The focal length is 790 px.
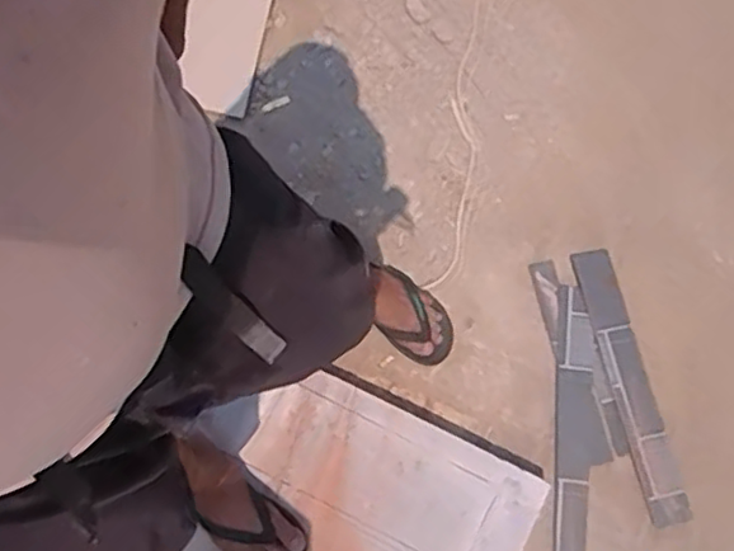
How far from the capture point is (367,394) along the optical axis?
1302mm

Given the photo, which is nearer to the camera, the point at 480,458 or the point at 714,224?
the point at 480,458

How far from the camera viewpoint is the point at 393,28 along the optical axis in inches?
60.89

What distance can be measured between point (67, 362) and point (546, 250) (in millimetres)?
1207

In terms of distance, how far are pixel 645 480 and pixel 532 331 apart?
31.7 centimetres

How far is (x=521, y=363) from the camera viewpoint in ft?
4.575

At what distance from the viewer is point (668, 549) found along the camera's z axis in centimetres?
129.0

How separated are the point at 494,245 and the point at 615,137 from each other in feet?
1.069

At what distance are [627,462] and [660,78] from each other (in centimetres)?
75.8

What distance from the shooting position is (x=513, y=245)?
56.99 inches

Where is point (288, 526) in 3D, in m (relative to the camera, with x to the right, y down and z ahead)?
(-0.124, 0.399, 1.231)

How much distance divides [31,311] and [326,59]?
1.341m

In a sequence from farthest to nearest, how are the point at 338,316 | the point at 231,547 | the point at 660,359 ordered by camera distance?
the point at 660,359
the point at 231,547
the point at 338,316

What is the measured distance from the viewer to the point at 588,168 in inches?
58.65

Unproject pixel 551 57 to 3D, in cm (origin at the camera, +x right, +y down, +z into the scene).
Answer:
(36.2, -42.5, 155.4)

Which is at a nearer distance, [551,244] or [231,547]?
[231,547]

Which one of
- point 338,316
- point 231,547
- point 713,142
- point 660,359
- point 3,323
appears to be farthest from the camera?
point 713,142

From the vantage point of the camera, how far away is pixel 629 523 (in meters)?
1.303

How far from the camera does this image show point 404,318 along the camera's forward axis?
1.330 metres

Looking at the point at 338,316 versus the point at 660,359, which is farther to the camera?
the point at 660,359

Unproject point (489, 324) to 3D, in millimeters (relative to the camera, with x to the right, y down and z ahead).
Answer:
(223, 90, 1417)

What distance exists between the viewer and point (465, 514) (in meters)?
1.243

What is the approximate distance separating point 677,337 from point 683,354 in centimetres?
3.3
